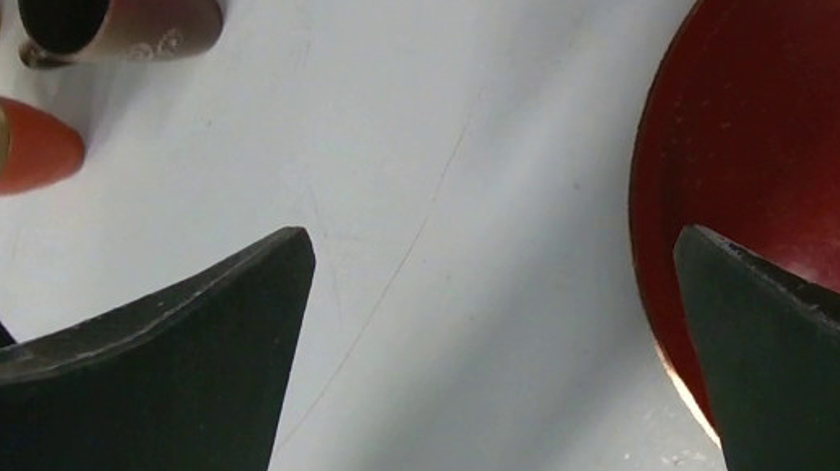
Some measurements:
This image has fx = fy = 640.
From the end effector fingertips to the orange mug seen at (23, 148) it is 37cm.
The red plate seen at (824, 124) sits 19cm from the gripper's fingertips.
